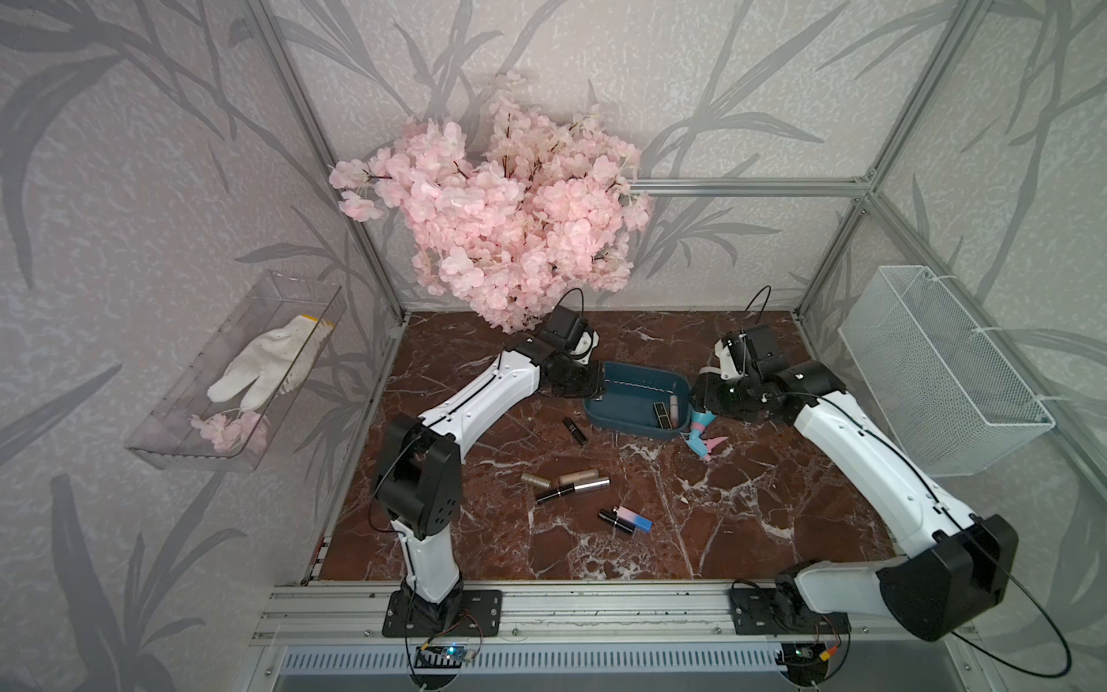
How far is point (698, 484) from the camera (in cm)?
90.6
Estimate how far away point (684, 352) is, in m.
1.164
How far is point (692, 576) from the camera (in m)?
0.793
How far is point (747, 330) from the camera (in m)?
0.609
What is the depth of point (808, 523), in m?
0.862
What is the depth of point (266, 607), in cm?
76.2
